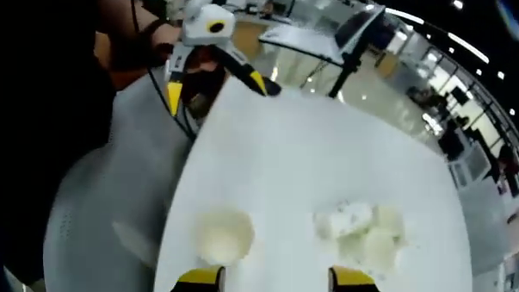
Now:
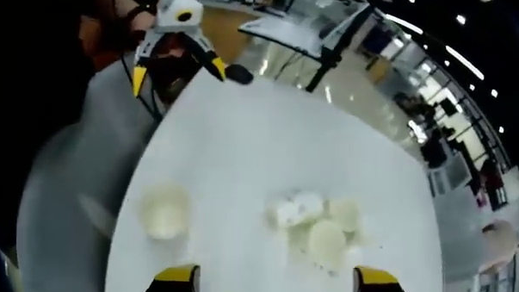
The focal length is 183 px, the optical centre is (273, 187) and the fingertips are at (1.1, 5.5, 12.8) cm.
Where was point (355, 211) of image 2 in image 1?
[399, 216]
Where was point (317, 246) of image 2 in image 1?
[370, 253]
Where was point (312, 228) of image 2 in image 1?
[365, 237]
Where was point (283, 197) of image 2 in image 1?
[334, 209]
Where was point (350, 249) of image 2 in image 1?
[397, 253]
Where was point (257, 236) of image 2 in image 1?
[311, 249]
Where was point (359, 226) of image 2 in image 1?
[402, 229]
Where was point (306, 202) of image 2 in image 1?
[357, 212]
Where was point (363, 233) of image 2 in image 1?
[406, 236]
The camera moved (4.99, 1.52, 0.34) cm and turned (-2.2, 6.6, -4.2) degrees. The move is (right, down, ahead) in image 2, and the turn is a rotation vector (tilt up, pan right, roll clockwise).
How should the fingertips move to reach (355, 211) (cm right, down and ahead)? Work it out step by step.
Same point in image 1: (399, 216)
Lens distortion: too large to triangulate
Depth ≈ 31.2 cm
Right of the camera ≈ 15.2 cm
Down from the camera ≈ 4.3 cm
Offset = (right, down, depth) - fingertips = (15.2, 4.3, 31.2) - (1.1, 5.5, 12.8) = (14.1, -1.2, 18.4) cm
Between the fingers? no
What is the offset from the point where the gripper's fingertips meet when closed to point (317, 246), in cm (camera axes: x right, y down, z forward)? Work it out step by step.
Same point in image 1: (370, 253)
Lens distortion: too large to triangulate
Depth ≈ 25.2 cm
Right of the camera ≈ 6.4 cm
Down from the camera ≈ 8.5 cm
Offset = (right, down, depth) - fingertips = (6.4, 8.5, 25.2) - (1.1, 5.5, 12.8) = (5.3, 3.0, 12.4) cm
Between the fingers? no
